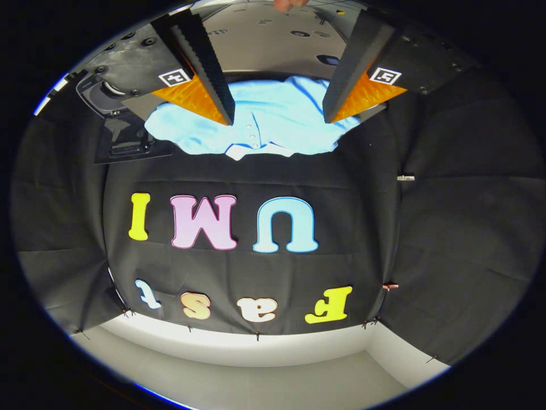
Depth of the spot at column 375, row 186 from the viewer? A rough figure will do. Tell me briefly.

Approximately 36 inches.

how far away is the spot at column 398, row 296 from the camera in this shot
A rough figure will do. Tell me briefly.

I'd say 32 inches.

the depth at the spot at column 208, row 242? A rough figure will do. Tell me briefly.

Roughly 36 inches from the viewpoint.

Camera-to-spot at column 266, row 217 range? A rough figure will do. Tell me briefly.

Roughly 36 inches from the viewpoint.

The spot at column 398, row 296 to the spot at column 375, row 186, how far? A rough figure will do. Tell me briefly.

About 31 inches apart.

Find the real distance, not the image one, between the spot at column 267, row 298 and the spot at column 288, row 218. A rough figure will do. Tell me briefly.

About 22 inches, straight-line.

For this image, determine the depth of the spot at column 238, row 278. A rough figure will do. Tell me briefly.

Looks like 37 inches.

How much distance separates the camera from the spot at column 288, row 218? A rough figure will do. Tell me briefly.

I'd estimate 36 inches.

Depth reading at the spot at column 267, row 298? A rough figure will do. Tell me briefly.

Approximately 38 inches.

